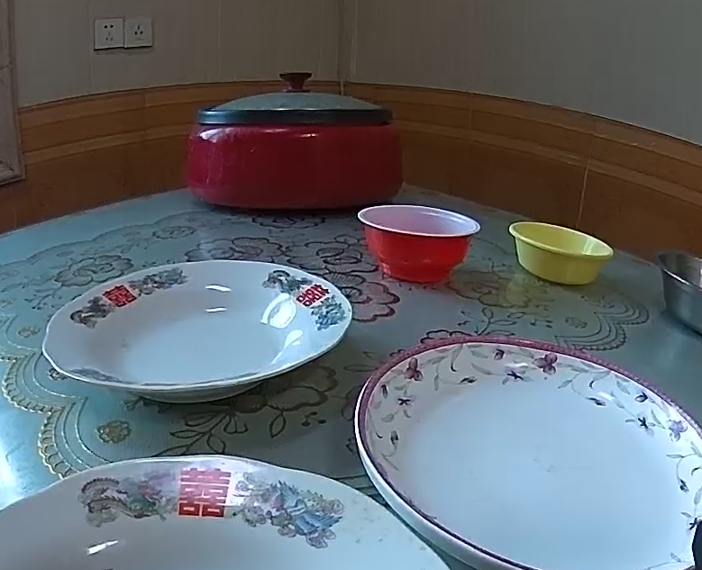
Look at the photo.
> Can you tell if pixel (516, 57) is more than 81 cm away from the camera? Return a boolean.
True
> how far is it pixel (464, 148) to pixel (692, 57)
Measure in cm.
It comes to 77.0 cm.
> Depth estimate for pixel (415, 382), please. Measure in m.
Its depth is about 0.322 m.
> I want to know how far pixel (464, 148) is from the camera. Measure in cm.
The camera is 168.6 cm from pixel (464, 148).
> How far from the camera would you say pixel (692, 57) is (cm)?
Roughly 112.0 cm.
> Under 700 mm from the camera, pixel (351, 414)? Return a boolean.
True
